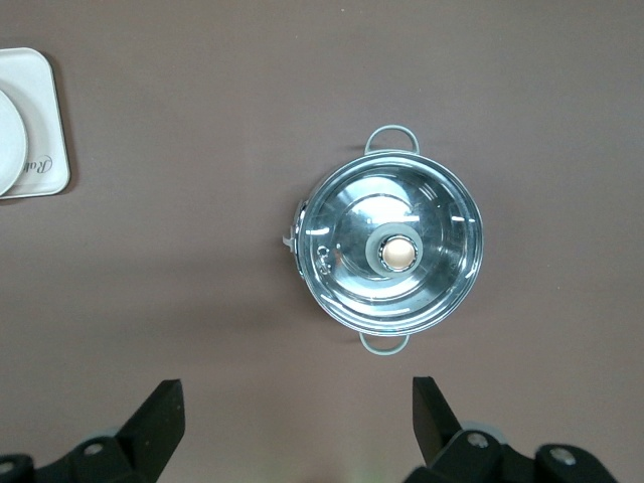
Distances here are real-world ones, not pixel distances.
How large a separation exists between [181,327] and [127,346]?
10.0 centimetres

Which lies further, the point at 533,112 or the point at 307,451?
the point at 307,451

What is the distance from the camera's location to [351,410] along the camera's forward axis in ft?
2.198

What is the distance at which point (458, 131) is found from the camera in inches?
24.00

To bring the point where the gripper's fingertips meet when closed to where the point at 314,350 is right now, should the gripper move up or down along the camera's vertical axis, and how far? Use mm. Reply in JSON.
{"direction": "down", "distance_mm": 122}

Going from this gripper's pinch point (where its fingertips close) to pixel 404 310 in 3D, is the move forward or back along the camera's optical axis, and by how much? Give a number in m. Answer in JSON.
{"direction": "forward", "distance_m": 0.392}

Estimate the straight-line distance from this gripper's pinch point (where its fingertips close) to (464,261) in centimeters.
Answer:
41.8

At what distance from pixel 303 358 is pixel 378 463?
0.236 metres

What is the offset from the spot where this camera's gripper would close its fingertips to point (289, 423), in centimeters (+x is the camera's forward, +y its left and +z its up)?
(50.9, 5.0, -25.3)

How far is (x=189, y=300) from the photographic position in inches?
25.36

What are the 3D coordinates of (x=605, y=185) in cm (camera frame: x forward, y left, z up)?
(62.1, -45.2, 9.3)

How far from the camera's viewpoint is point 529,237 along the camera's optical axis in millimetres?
632

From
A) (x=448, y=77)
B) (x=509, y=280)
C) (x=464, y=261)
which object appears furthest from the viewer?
(x=509, y=280)

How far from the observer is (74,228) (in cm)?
62.8

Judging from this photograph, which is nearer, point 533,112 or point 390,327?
point 390,327

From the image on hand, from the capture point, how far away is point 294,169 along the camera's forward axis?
617 mm

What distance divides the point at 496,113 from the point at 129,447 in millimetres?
648

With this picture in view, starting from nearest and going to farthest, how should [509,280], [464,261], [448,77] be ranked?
[464,261] → [448,77] → [509,280]

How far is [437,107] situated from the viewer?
605 millimetres

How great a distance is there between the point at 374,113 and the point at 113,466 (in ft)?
1.926

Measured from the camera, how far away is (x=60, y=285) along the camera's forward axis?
0.639 m

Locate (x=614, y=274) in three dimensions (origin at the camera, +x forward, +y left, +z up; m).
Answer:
(0.640, -0.481, -0.052)

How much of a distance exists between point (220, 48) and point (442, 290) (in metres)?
0.490

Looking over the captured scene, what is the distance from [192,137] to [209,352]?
1.164ft

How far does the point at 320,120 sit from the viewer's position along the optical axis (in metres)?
0.607

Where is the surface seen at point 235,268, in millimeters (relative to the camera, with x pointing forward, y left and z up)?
(637, 145, -41)
